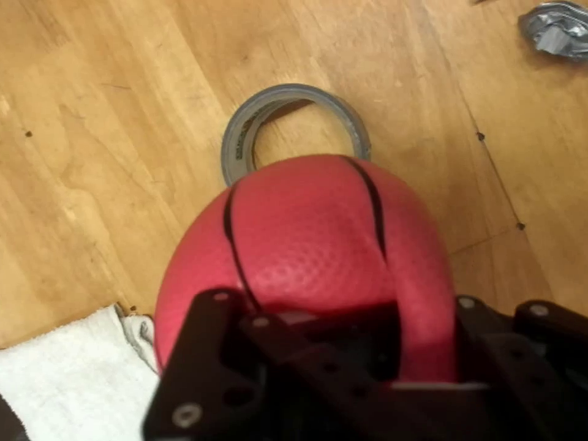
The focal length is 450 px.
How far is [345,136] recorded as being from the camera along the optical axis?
0.315m

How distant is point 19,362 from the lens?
0.408 meters

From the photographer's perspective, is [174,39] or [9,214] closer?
[174,39]

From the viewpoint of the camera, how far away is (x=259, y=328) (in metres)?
0.113

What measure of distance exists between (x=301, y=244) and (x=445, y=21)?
0.228 metres

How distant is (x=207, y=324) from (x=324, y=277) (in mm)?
34

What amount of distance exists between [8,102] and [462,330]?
384 mm

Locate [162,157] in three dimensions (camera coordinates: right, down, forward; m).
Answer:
(-0.099, -0.048, 0.348)

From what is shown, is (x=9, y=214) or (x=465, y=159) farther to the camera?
(x=9, y=214)

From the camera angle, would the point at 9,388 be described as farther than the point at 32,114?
Yes

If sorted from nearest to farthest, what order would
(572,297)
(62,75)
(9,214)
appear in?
(572,297)
(62,75)
(9,214)

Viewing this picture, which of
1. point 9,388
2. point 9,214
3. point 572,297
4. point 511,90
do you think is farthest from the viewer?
point 9,388

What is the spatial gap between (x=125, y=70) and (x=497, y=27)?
0.260 m

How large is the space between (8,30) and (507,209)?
387 mm

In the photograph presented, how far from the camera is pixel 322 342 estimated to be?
0.110 meters

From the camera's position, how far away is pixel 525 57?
0.279 meters

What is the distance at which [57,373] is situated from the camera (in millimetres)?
403

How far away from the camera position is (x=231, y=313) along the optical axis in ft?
0.383

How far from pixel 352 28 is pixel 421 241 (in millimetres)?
212

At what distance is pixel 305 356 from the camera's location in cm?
9.6

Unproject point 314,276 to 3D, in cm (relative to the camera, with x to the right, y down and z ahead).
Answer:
(0.6, 1.5, 12.4)

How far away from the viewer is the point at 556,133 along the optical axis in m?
0.285

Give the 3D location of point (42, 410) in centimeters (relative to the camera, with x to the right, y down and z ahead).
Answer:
(-22.6, 17.1, 41.8)
